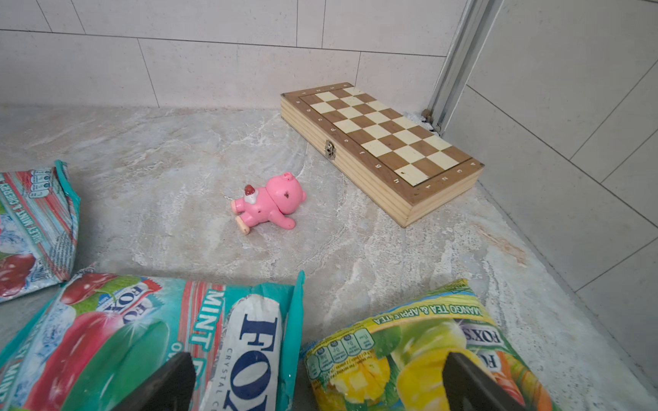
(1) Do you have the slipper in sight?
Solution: no
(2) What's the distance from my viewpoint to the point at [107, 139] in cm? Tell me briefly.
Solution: Measured from the camera, the point at [107, 139] is 29.3 cm away.
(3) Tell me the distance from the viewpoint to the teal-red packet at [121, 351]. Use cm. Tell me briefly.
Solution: The camera is separated from the teal-red packet at [121, 351] by 11.7 cm.
